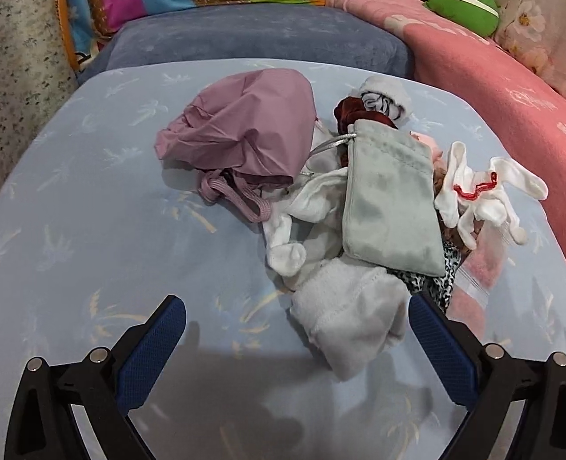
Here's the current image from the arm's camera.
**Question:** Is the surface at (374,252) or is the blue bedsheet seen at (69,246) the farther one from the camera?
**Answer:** blue bedsheet seen at (69,246)

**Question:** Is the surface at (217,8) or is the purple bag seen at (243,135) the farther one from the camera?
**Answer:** surface at (217,8)

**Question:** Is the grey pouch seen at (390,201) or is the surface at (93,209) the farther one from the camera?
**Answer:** surface at (93,209)

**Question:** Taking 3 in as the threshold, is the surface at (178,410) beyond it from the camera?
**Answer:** yes

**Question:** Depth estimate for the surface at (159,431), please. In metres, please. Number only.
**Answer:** 0.109

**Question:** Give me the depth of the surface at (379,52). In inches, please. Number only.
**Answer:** 20.1

